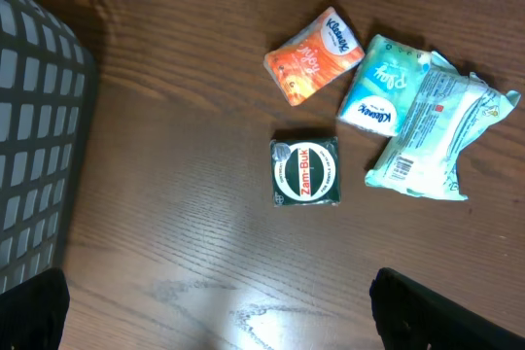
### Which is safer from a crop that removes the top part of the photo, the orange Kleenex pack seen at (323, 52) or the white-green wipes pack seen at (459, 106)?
The white-green wipes pack.

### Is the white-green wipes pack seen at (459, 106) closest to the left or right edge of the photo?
Right.

